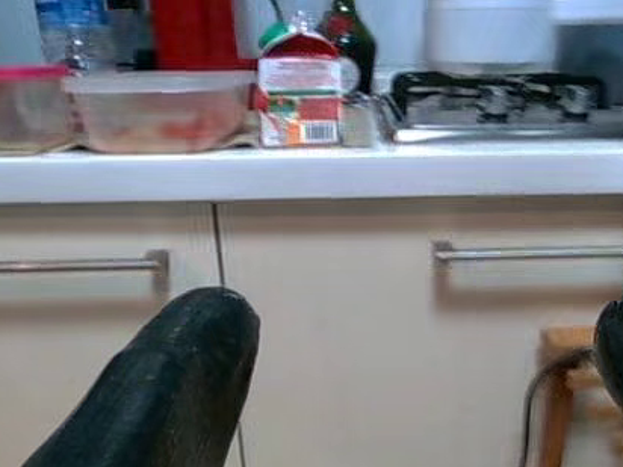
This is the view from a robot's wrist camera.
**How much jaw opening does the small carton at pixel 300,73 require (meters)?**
0.069 meters.

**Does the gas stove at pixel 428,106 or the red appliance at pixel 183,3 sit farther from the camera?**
The red appliance.

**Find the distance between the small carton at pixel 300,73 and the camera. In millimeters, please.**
508 millimeters.

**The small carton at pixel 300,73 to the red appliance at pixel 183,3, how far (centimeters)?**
32.5 centimeters.

